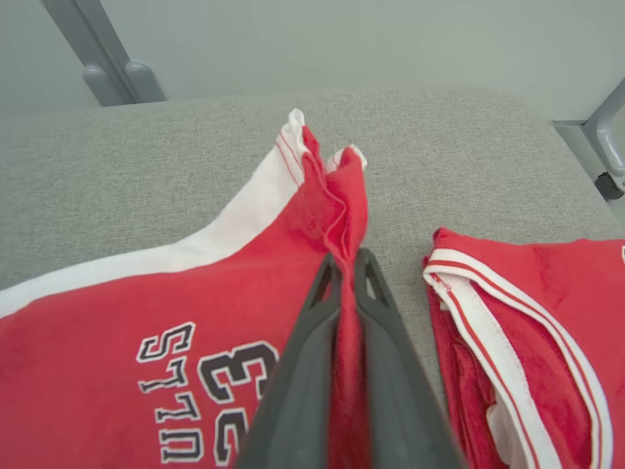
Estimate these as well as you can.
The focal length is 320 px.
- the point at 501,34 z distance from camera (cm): 52.2
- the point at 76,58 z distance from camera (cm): 51.2
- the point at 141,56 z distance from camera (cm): 52.1
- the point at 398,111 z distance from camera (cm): 30.2
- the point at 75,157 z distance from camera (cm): 26.4
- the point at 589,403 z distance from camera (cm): 15.0
